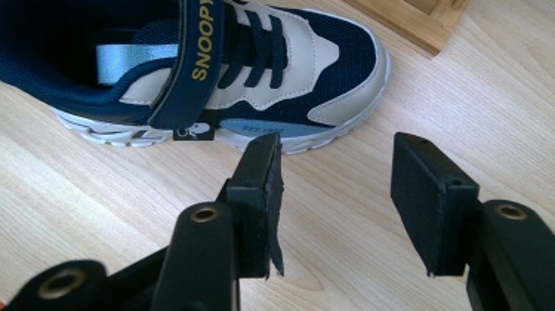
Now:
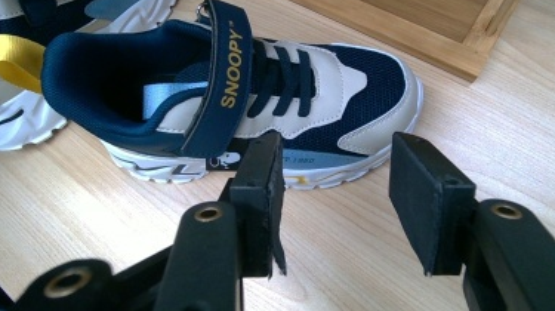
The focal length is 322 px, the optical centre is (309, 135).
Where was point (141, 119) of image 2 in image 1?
[96, 84]
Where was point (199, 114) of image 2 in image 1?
[168, 87]
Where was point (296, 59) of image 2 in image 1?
[269, 27]
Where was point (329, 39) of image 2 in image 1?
out of view
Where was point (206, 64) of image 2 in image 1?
[169, 25]
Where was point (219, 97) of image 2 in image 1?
[190, 69]
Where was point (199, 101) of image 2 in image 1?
[167, 73]
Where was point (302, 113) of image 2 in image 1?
[274, 84]
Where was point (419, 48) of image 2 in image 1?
[389, 16]
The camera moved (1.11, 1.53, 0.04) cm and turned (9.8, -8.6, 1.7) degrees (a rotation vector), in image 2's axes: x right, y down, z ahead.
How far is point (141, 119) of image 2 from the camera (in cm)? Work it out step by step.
Same point in image 1: (96, 84)
Lens distortion: small
Without the rotation = (96, 84) rotated by (-9.8, 8.6, -1.7) degrees = (161, 147)
Disparity in y = 147 - 119 = 28 px
Pixels from centre = 147 - 135 = 12 px
Depth = (focal length · move down - pixels from centre · move ahead) / disparity = (322 · 1.53 - 12 · 0.04) / 28 = (492.66 - 0.48) / 28 = 492.18 / 28 = 17.6 cm
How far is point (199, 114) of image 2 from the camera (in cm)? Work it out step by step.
Same point in image 1: (168, 87)
Lens distortion: small
Without the rotation = (168, 87) rotated by (-9.8, 8.6, -1.7) degrees = (223, 147)
Disparity in y = 147 - 114 = 33 px
Pixels from centre = 147 - 135 = 12 px
Depth = (focal length · move down - pixels from centre · move ahead) / disparity = (322 · 1.53 - 12 · 0.04) / 33 = (492.66 - 0.48) / 33 = 492.18 / 33 = 14.9 cm
